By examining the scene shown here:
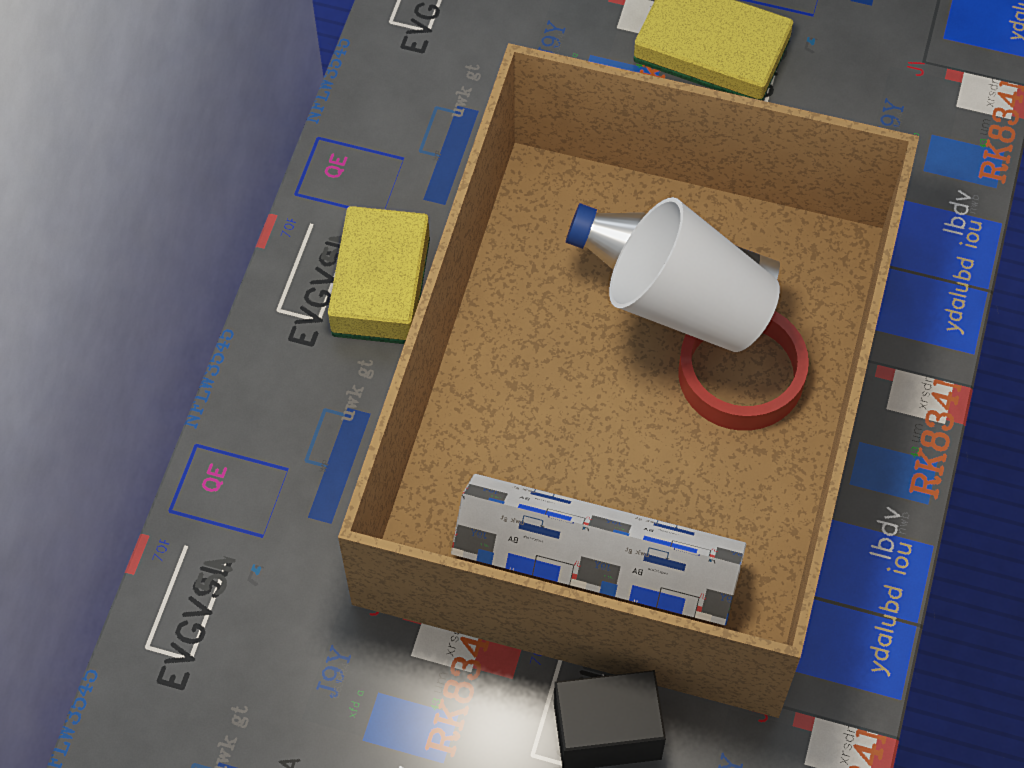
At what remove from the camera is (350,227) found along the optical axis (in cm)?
151.2

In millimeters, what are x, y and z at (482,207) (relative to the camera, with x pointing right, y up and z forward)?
(-22, 129, 1509)

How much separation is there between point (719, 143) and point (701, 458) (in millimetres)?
235

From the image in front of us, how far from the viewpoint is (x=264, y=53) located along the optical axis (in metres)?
2.012

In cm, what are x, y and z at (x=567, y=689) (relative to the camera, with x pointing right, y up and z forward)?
(3.6, -19.9, 133.7)

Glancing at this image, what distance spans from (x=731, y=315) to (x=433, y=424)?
236 millimetres

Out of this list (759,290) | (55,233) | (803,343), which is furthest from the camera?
(55,233)

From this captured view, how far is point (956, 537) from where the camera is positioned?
85.57 inches

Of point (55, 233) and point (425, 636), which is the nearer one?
point (425, 636)

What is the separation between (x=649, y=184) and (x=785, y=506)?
28.1 centimetres

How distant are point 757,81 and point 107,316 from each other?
588mm

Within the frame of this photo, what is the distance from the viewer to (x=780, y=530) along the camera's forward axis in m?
1.436

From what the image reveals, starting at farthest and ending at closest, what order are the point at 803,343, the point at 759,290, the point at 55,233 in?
the point at 55,233
the point at 803,343
the point at 759,290

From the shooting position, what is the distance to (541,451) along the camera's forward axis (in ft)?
4.805

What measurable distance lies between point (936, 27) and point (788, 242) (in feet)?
0.784

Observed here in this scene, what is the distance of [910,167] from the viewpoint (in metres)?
1.433

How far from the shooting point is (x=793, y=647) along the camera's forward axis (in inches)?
50.15

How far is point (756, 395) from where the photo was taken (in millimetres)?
1484

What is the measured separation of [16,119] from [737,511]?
580mm

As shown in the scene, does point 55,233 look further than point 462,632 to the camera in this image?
Yes

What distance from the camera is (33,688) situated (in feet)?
5.935

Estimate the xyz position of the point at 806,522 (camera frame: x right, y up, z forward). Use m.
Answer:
(0.206, -0.097, 1.439)
